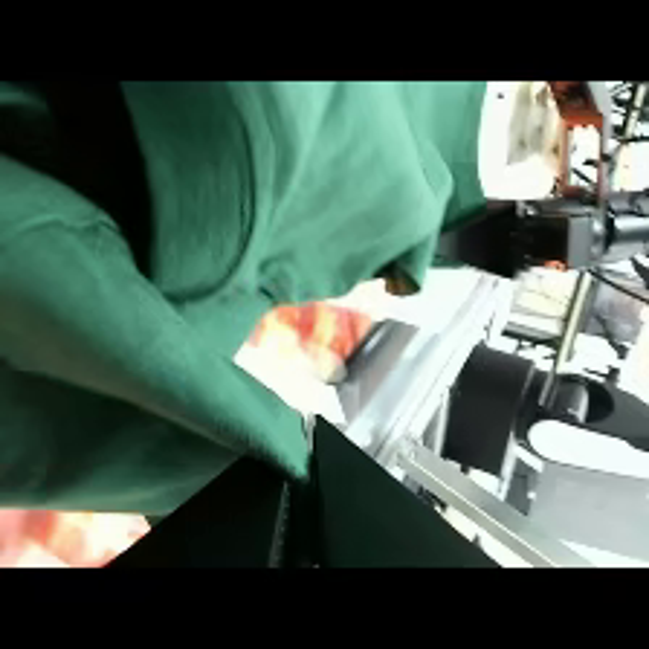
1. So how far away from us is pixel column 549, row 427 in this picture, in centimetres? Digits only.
70.2
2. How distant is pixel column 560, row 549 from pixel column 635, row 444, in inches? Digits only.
6.7
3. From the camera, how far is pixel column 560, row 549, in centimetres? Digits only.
54.6
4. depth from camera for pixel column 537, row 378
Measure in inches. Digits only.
29.0
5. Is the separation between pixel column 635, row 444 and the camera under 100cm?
yep
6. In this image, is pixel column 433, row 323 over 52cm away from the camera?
yep
